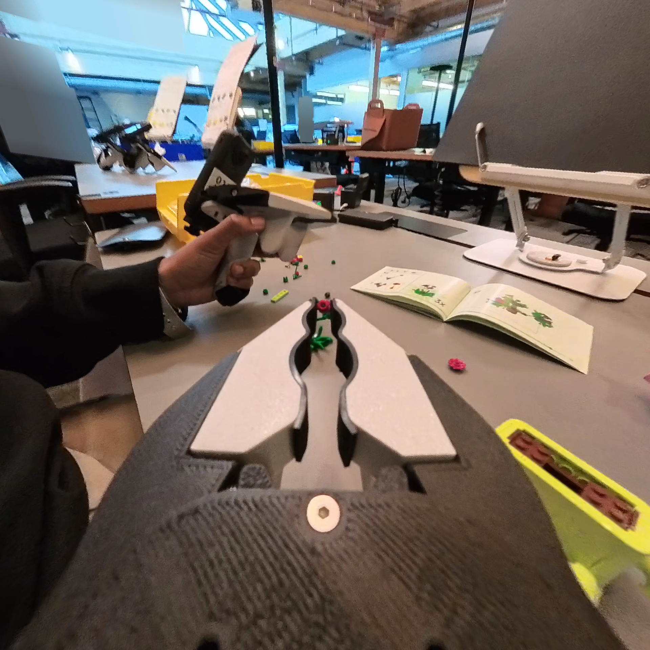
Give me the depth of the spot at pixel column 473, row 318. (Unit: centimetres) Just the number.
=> 29.7
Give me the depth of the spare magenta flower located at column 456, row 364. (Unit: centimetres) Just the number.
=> 25.7
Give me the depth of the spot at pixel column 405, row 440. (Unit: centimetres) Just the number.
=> 6.7
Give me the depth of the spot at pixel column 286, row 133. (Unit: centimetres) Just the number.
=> 486.8
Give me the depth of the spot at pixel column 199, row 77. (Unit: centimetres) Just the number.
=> 488.3
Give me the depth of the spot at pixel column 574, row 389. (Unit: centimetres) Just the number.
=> 23.5
